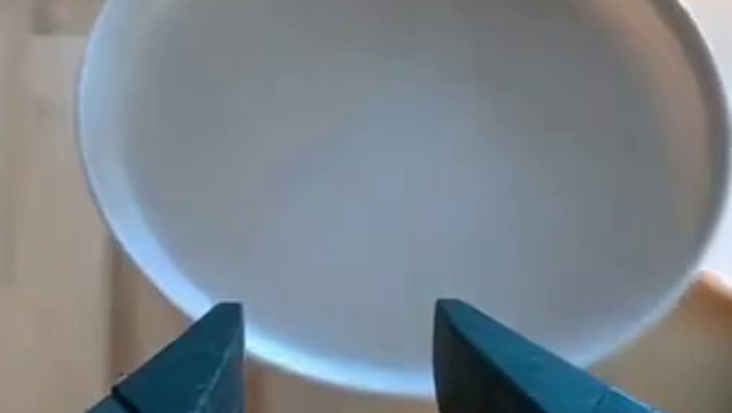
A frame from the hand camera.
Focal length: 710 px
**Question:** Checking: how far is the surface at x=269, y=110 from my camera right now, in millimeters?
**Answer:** around 224 mm

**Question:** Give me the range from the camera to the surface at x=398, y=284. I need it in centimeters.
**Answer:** around 20.4 cm

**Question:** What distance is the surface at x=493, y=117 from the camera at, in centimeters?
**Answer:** around 23.2 cm

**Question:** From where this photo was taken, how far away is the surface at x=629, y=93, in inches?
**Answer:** around 9.4 in

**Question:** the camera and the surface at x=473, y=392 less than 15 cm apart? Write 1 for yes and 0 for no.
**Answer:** 1

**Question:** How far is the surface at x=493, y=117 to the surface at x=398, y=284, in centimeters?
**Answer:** around 6.5 cm

